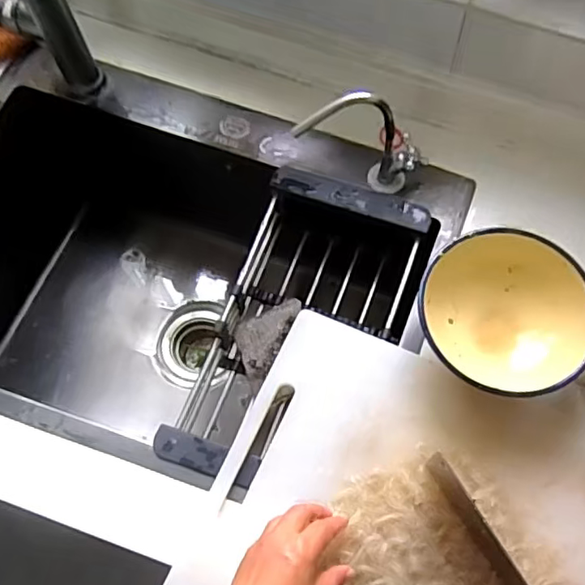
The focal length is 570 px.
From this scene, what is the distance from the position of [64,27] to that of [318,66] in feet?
0.893

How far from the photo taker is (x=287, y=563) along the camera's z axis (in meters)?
0.387

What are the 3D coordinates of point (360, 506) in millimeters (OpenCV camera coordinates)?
(64, 195, 482)

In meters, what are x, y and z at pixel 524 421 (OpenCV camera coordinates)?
(0.228, 0.129, 0.522)

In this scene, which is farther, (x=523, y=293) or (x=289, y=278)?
(x=289, y=278)

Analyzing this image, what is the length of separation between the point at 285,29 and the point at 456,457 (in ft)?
1.680

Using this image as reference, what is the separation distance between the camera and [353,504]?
0.484m

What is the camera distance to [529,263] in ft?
1.829

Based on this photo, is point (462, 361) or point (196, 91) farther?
point (196, 91)

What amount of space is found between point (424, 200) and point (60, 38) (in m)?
0.418

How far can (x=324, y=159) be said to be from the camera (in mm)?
693

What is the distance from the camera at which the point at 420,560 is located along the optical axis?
45.4 cm

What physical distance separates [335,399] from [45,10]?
0.487m

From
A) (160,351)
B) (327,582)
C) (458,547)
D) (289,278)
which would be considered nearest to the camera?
(327,582)

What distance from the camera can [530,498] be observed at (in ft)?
1.587

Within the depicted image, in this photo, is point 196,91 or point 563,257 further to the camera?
point 196,91

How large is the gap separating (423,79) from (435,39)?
46 millimetres

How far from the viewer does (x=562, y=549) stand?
1.504ft

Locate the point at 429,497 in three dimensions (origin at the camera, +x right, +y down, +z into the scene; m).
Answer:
(0.126, 0.188, 0.479)

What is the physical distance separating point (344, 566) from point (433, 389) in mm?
186

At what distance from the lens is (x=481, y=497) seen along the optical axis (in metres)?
0.482

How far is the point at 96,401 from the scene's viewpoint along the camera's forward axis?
0.762 m

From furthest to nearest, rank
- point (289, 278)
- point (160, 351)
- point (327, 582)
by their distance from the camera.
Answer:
point (160, 351) → point (289, 278) → point (327, 582)
